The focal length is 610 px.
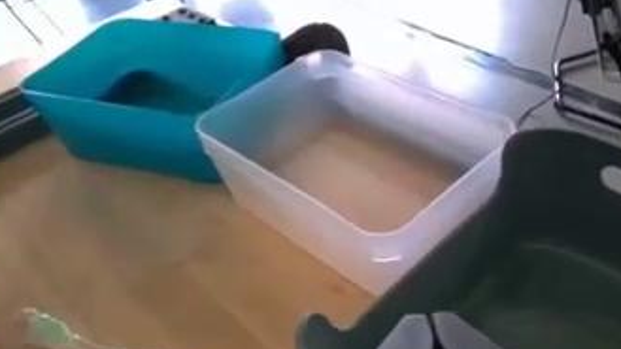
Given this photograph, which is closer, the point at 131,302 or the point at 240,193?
the point at 131,302

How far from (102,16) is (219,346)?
113.71 inches

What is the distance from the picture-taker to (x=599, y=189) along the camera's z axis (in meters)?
0.327

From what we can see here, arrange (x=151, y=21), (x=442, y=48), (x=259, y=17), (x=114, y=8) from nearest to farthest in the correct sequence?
(x=151, y=21) → (x=442, y=48) → (x=259, y=17) → (x=114, y=8)

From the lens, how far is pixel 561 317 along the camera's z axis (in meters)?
0.322

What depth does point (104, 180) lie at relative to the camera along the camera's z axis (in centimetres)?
51.4

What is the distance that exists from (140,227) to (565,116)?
1676 millimetres

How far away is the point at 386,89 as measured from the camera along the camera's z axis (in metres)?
0.453

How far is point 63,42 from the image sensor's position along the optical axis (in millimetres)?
738

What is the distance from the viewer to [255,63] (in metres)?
0.534

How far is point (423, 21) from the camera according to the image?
8.188 ft

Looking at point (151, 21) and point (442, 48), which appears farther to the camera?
point (442, 48)

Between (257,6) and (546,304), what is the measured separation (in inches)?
105.78

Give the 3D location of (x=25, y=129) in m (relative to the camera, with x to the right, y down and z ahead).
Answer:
(-0.248, -0.038, 0.577)

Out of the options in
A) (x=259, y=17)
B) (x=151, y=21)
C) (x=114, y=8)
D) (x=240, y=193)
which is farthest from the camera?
(x=114, y=8)

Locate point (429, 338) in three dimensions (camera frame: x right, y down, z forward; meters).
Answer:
(0.018, 0.024, 0.089)

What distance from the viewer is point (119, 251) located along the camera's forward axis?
1.448 feet

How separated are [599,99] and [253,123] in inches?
67.79

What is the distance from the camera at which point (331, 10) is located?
2.696 metres

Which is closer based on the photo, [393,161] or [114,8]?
[393,161]

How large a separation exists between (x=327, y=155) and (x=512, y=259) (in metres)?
0.176

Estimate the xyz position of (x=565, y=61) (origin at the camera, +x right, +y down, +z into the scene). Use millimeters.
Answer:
(876, -389, 2064)

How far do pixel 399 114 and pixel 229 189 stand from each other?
0.441ft
